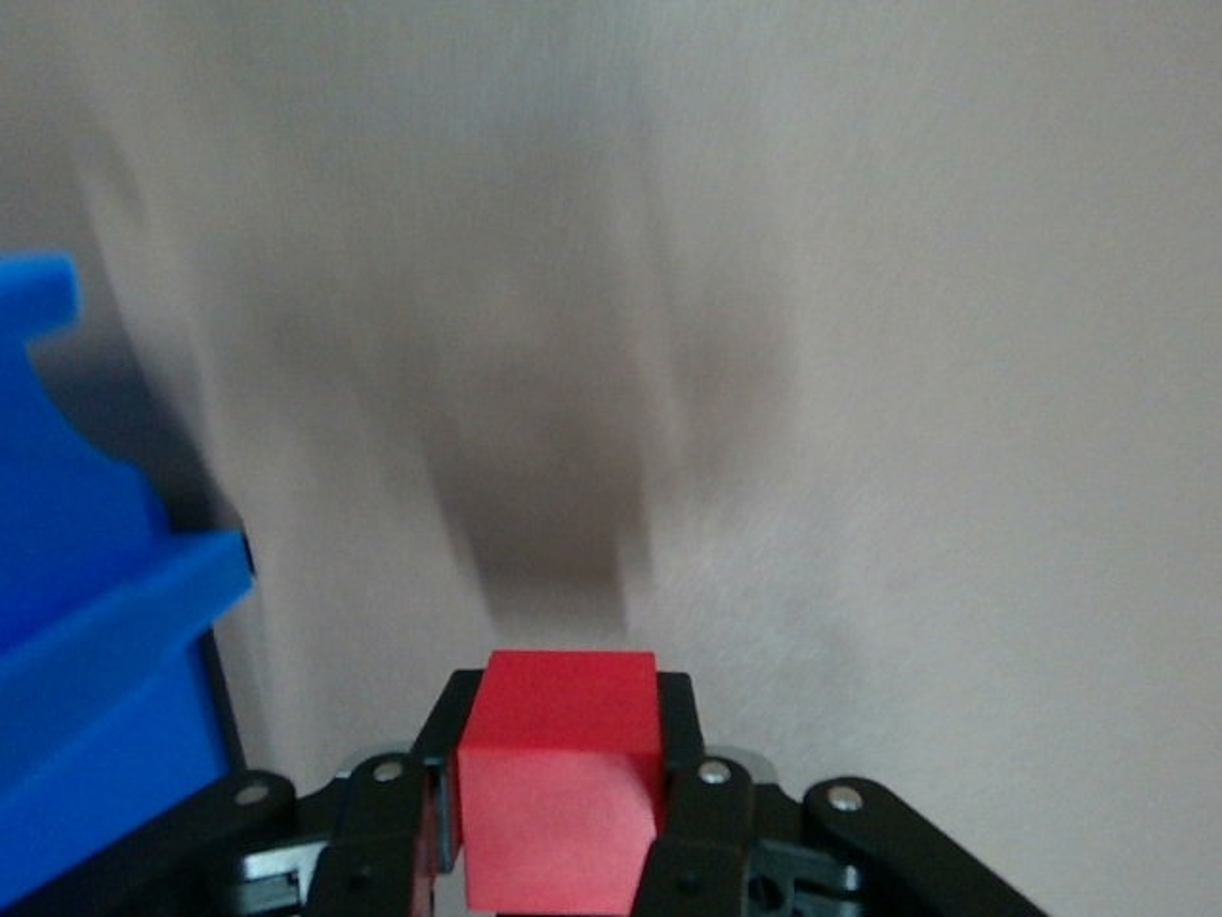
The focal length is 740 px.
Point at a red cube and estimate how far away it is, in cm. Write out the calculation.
Pixel: (560, 776)
Opposite edges: (457, 783), (661, 783)
Span in pixels = 661 − 457 = 204 px
Actual span ≈ 3.4 cm
Distance from the camera = focal length × actual span ÷ span in pixels = 740 × 3.4 ÷ 204 = 12.3 cm
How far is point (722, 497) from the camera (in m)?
0.183
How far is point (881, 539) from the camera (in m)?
0.182
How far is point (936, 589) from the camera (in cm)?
18.4
